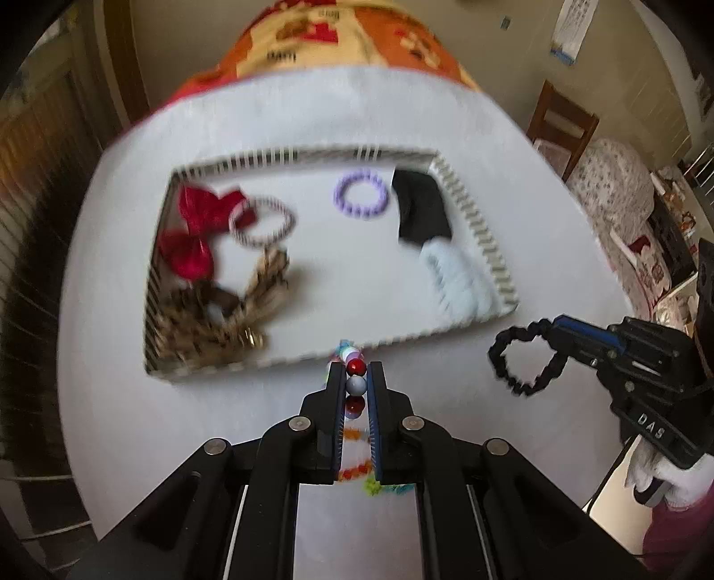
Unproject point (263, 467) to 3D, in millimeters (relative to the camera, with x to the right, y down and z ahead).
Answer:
(-25, 45, 60)

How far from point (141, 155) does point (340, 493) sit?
0.47 m

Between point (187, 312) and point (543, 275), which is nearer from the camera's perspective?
point (187, 312)

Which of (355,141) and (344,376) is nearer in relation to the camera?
(344,376)

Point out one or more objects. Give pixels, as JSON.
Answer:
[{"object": "quilted bed", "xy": [620, 179]}, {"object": "wooden chair", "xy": [563, 121]}]

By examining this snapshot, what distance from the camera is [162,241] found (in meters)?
0.20

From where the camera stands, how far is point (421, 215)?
10.35 inches

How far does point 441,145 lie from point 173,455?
1.688ft

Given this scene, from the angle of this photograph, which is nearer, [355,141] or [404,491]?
[404,491]

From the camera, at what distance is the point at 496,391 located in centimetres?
22.9

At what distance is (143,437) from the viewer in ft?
0.51

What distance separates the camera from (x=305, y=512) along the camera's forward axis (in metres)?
0.16

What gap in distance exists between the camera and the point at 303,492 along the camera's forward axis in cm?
16.9

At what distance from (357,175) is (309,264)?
0.442 ft

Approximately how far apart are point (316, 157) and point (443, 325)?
0.23 metres

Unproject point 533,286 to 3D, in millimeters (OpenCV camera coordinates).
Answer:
(220, -16, 293)

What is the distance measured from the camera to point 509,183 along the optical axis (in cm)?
37.8

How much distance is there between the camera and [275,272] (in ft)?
0.68
